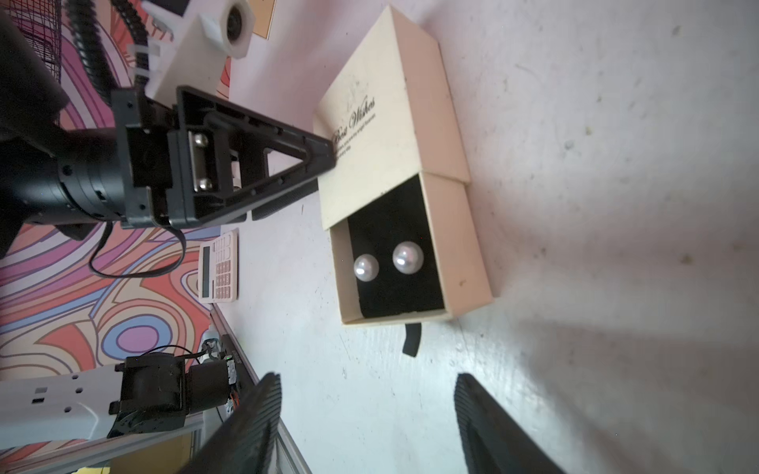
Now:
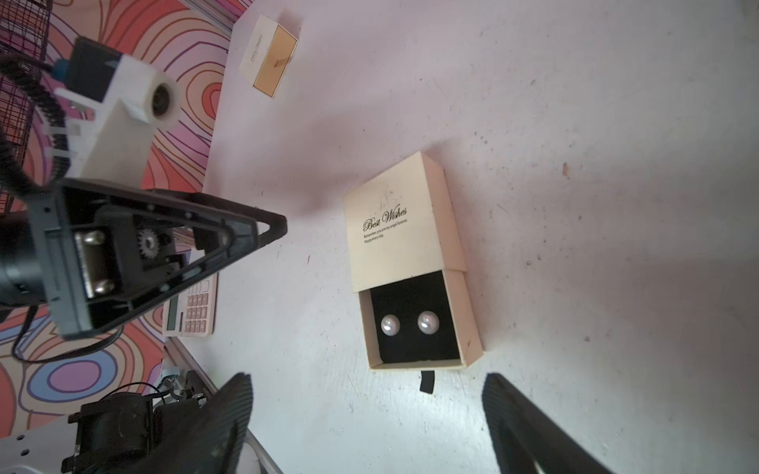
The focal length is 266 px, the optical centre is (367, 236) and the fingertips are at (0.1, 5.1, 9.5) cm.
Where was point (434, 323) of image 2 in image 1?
[415, 257]
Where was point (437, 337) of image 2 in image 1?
[425, 277]
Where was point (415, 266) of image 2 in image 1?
[385, 177]
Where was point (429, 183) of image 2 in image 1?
[402, 49]
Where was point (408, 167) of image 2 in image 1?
[376, 36]
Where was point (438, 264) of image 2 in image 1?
[414, 165]
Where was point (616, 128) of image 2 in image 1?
out of view
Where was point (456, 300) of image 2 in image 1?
[443, 220]
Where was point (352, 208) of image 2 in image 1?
[320, 123]
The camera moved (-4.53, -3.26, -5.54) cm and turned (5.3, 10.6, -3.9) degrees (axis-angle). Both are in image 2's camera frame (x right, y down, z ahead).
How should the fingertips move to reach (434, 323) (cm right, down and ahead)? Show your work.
Same point in image 1: (415, 257)
Lens distortion: small
Corrected for the turn = (415, 257) rotated by (-5.3, -10.6, 3.9) degrees = (363, 283)
Disparity in x = 363 - 434 = -71 px
Pixels from centre = 363 - 367 = -4 px
Depth = (focal length · move right - pixels from centre · move ahead) / disparity = (266 · (-4.53) - (-4) · (-5.54)) / (-71) = (-1204.98 - 22.16) / (-71) = -1227.14 / (-71) = 17.3 cm
Right of the camera ≈ 4.3 cm
Down from the camera ≈ 5.3 cm
Offset = (right, down, depth) - fingertips = (4.3, 5.3, 17.3) - (0.1, 5.1, 9.5) = (4.2, 0.2, 7.8) cm
Between the fingers? no
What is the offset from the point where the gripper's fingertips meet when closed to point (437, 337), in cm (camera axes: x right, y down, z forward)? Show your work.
Same point in image 1: (425, 277)
Lens distortion: small
Corrected for the turn = (425, 277) rotated by (-5.3, -10.6, 3.9) degrees = (372, 304)
Disparity in x = 372 - 437 = -65 px
Pixels from centre = 372 - 367 = 5 px
Depth = (focal length · move right - pixels from centre · move ahead) / disparity = (266 · (-4.53) - 5 · (-5.54)) / (-65) = (-1204.98 - (-27.7)) / (-65) = -1177.28 / (-65) = 18.1 cm
Right of the camera ≈ 4.8 cm
Down from the camera ≈ 6.4 cm
Offset = (right, down, depth) - fingertips = (4.8, 6.4, 18.1) - (0.1, 5.1, 9.5) = (4.7, 1.3, 8.6) cm
Between the fingers? no
